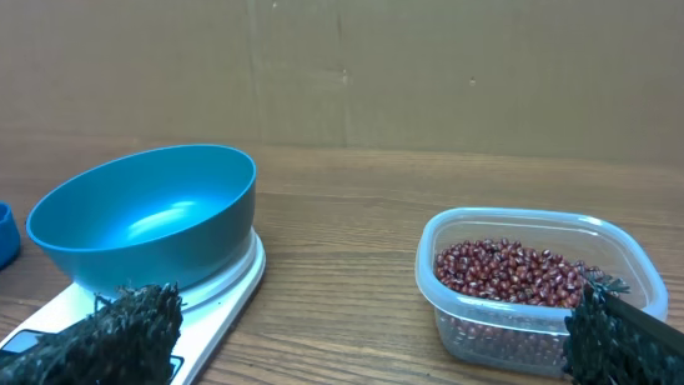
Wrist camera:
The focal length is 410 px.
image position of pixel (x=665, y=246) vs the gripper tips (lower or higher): Higher
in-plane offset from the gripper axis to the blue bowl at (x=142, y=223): Left: 22.9 centimetres, down: 14.6 centimetres
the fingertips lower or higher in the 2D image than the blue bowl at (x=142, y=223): Lower
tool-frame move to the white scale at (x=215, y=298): Left: 13.3 centimetres, down: 16.4 centimetres, forward: 17.4 centimetres
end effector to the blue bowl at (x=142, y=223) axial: 25.2 centimetres
